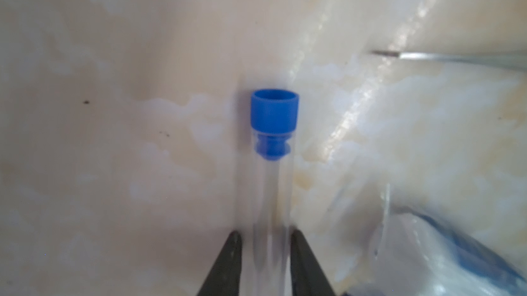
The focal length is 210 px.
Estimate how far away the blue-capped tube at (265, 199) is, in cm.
8.8
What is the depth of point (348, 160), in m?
0.084
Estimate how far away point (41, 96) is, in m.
0.075
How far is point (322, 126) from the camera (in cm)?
7.9
